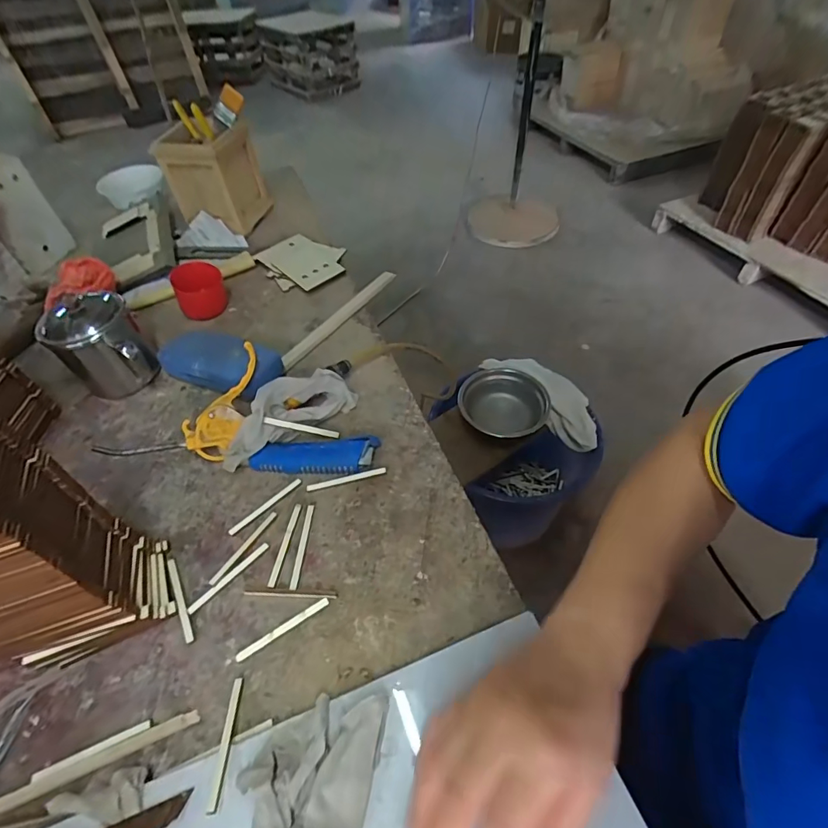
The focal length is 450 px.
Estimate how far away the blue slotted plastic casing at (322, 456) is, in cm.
46.0
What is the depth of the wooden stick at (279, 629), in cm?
36.4
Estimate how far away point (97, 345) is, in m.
0.472
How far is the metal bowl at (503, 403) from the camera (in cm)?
90.3
